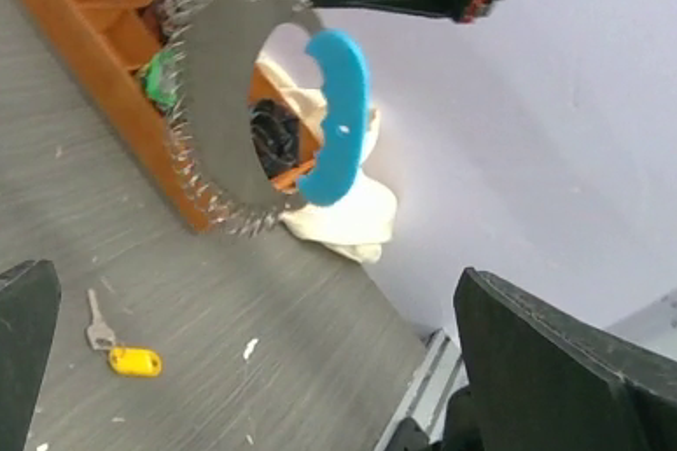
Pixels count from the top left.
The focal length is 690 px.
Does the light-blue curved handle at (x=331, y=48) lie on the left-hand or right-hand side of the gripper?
right
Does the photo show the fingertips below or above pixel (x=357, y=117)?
below
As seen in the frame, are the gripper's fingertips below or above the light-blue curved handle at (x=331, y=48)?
below
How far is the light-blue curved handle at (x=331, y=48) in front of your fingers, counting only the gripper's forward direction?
8.4 inches
